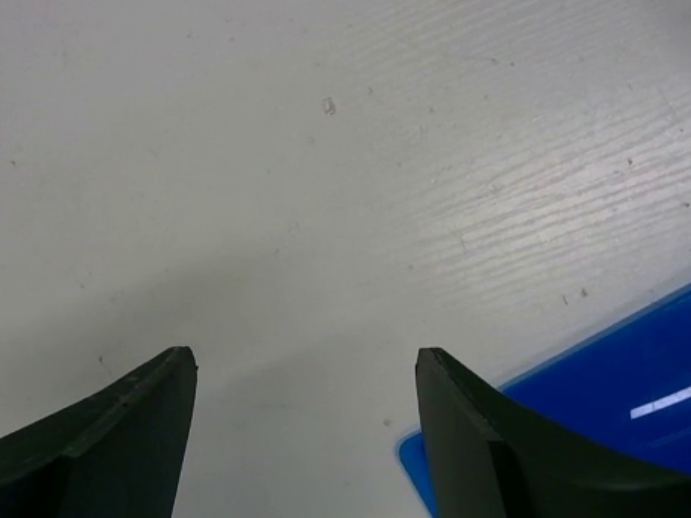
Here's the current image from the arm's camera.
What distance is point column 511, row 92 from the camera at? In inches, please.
Approximately 9.3 inches.
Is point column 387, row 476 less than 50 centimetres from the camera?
yes
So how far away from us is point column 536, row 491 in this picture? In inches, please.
Looks like 2.6 inches.
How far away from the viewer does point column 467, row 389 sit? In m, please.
0.110 metres, roughly.
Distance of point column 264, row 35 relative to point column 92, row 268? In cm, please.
approx 11.9 centimetres
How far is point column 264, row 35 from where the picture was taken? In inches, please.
I'd say 9.5 inches.
